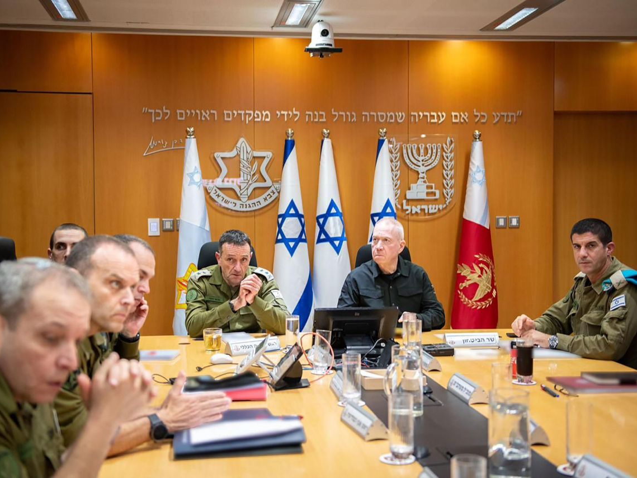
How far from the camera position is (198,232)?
552 centimetres

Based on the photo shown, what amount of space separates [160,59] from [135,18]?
430 millimetres

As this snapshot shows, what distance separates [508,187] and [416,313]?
2.58 metres

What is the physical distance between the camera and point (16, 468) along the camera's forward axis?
4.37 ft

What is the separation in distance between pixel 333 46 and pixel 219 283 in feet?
7.49

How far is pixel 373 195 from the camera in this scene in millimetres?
5841

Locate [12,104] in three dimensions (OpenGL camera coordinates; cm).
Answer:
(-259, 114, -548)

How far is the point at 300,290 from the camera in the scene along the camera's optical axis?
223 inches

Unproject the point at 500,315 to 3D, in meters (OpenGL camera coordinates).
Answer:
(1.73, -0.73, -6.24)

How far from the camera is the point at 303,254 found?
224 inches

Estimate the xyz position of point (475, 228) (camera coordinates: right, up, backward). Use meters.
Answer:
(1.41, 0.10, -5.90)

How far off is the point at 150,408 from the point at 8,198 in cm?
404

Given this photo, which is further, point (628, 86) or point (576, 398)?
point (628, 86)

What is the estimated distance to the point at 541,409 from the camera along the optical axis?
2.26m

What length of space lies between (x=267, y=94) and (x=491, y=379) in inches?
152

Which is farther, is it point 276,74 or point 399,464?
point 276,74

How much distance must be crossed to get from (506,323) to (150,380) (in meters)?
5.13

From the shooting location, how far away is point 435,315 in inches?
157

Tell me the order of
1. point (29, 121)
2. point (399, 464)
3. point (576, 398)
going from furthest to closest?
point (29, 121)
point (576, 398)
point (399, 464)

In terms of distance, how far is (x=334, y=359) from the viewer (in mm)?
2881

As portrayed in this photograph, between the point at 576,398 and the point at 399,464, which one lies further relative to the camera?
the point at 576,398

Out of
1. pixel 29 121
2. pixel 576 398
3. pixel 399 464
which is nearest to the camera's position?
pixel 399 464

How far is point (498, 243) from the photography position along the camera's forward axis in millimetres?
6167
